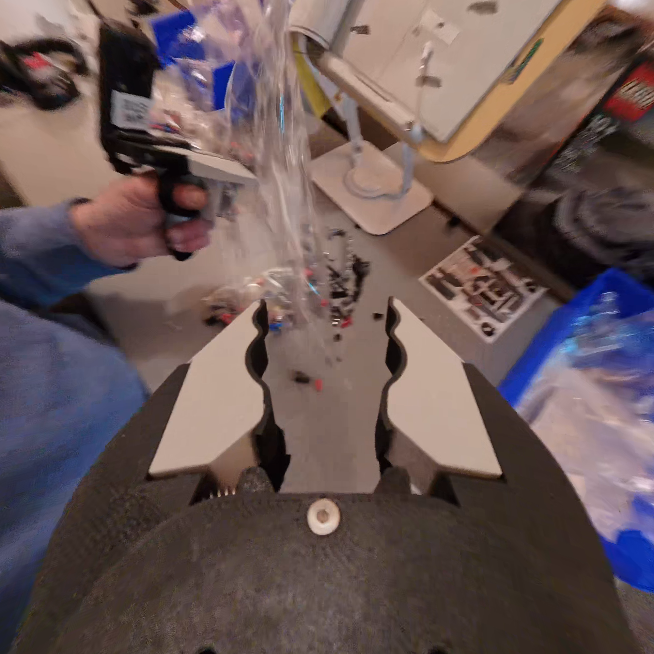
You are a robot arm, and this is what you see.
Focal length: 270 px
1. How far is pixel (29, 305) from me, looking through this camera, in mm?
340 mm
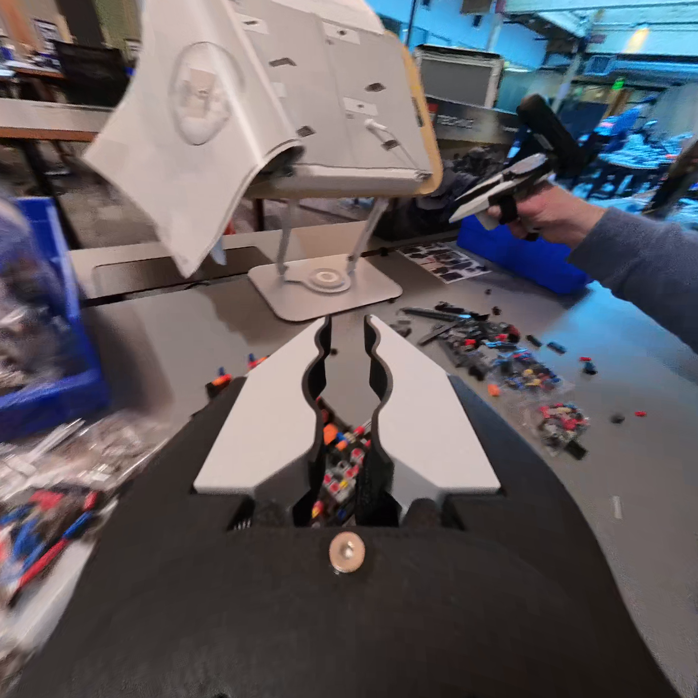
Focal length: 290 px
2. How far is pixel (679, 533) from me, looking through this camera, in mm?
258 mm
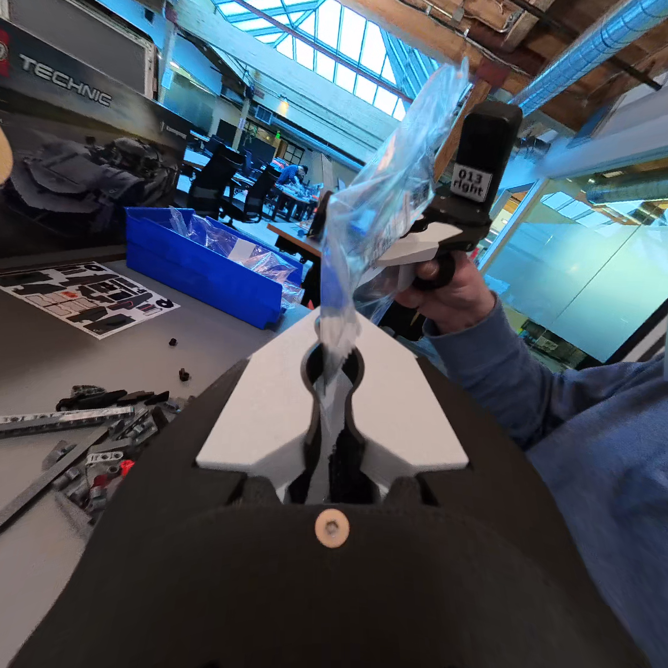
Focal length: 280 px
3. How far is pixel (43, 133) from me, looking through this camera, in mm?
352 mm
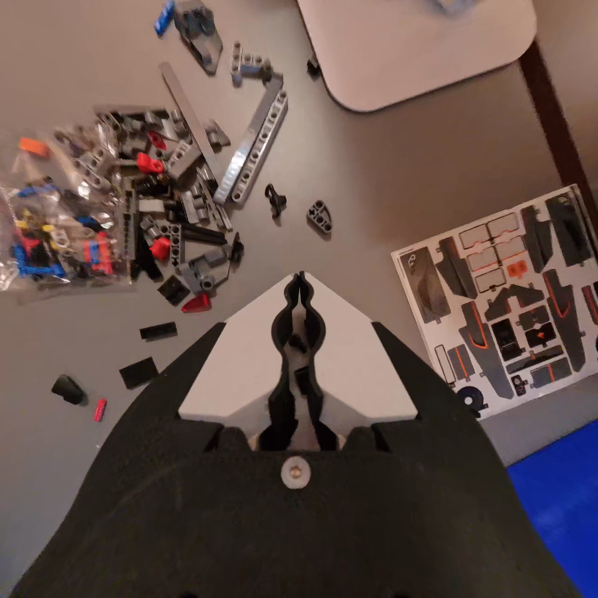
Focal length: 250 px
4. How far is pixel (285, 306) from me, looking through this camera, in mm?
103 mm
